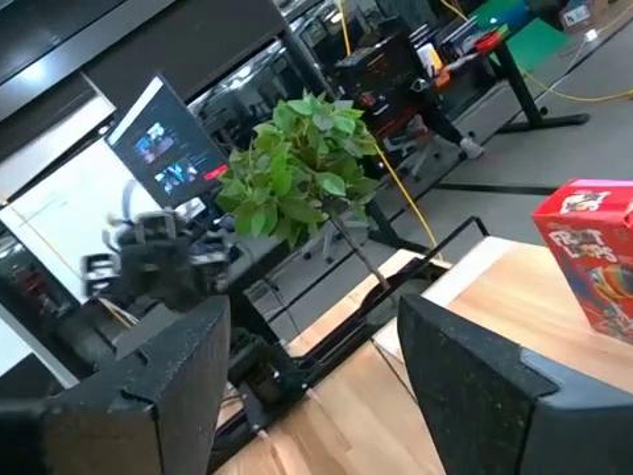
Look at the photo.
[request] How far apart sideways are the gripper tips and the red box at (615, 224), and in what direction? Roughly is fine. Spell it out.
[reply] right nineteen centimetres
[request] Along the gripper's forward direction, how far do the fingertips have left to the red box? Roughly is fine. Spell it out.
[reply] fourteen centimetres
